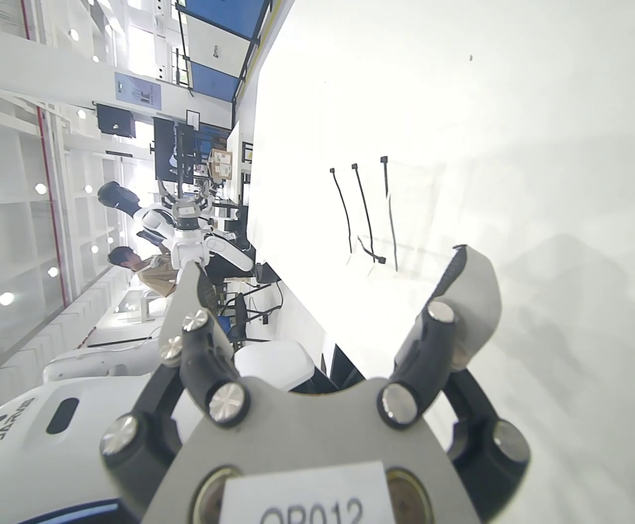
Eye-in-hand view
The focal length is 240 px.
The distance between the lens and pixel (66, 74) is 399.2 cm.
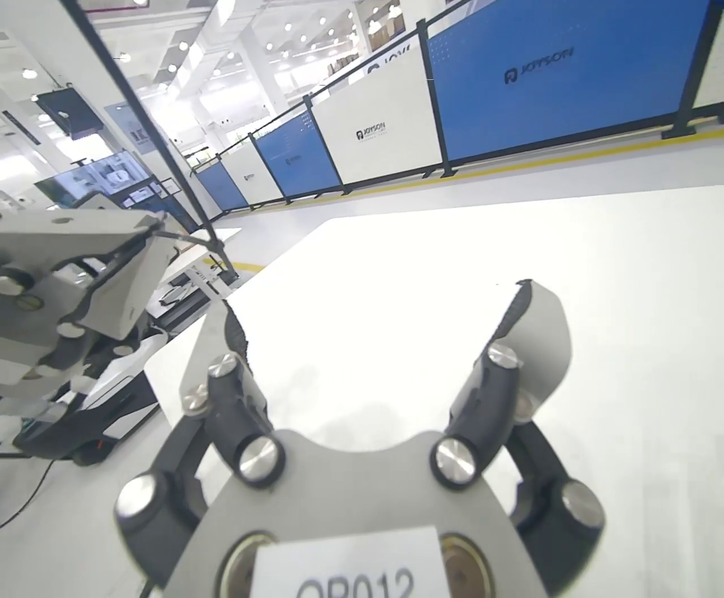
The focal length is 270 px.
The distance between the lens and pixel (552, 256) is 32.8 cm.
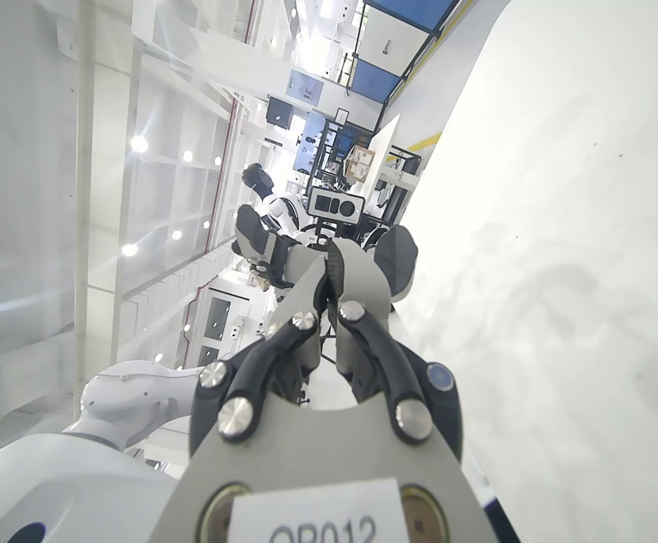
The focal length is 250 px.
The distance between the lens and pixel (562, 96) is 24.6 cm.
